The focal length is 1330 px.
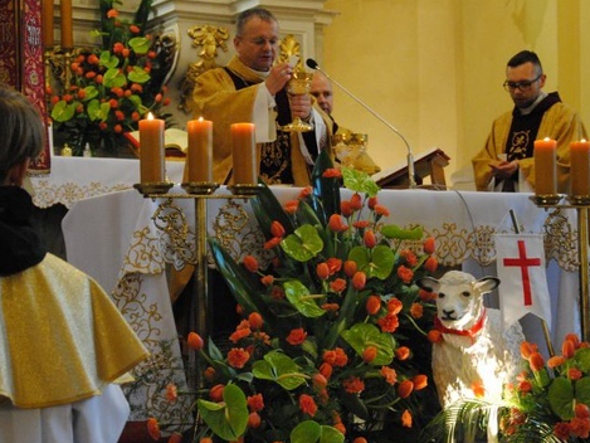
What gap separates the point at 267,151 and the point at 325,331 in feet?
6.14

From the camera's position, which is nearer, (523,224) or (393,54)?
(523,224)

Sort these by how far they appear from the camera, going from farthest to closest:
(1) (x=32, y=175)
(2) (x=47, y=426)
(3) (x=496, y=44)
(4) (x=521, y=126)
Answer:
(3) (x=496, y=44) > (4) (x=521, y=126) > (1) (x=32, y=175) > (2) (x=47, y=426)

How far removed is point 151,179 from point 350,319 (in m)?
0.72

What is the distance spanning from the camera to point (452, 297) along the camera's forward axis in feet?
13.0

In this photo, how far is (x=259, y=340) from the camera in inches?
150

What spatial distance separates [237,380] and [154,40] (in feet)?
14.0

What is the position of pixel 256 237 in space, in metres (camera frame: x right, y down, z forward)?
(-0.13, 0.05, 4.37)

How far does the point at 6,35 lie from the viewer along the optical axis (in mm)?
4340

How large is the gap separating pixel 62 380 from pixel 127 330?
18 centimetres

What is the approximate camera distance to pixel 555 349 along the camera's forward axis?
4831mm

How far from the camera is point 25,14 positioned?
4.35 m

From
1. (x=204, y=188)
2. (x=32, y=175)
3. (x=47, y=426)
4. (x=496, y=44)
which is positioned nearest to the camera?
(x=47, y=426)

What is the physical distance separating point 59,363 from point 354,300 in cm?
159

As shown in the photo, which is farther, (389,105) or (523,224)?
(389,105)

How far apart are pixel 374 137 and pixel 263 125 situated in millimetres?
4143

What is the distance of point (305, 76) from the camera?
16.5 ft

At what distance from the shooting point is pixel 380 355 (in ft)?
12.7

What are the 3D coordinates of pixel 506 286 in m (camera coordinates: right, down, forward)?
(0.70, 0.22, 4.45)

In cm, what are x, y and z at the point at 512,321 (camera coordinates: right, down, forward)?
(71, 33, 437)

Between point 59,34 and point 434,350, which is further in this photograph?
point 59,34

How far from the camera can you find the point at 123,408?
103 inches

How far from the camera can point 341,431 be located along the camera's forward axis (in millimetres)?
3662
